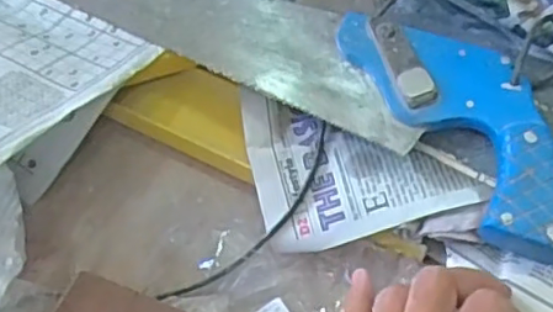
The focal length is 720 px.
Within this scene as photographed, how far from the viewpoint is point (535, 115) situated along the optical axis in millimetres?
404

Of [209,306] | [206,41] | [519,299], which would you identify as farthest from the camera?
[206,41]

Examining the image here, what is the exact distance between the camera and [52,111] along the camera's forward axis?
39.9cm

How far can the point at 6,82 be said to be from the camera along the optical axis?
0.415 meters

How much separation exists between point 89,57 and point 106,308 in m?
0.151

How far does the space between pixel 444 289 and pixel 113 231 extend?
0.209 meters

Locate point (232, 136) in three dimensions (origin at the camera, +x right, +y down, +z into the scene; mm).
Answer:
(-28, -13, 459)

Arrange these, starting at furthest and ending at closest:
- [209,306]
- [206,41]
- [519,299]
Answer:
[206,41] > [209,306] > [519,299]

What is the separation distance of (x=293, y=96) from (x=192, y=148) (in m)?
0.076

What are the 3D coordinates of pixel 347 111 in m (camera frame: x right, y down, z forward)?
(0.042, -0.026, 0.426)

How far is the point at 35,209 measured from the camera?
17.91 inches

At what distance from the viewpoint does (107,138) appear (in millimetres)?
478

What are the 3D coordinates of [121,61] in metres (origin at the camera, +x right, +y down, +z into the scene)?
(-0.094, -0.058, 0.444)

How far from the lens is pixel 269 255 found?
426 millimetres

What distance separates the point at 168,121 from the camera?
18.17 inches

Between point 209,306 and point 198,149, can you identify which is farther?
point 198,149

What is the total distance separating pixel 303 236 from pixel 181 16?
0.162 meters

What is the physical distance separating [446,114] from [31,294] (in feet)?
0.831

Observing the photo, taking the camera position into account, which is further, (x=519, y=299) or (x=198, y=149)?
(x=198, y=149)

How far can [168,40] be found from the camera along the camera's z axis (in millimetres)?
456

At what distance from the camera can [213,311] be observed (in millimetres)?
413

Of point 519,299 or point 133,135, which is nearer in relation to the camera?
point 519,299

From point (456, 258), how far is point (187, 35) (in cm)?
21.4
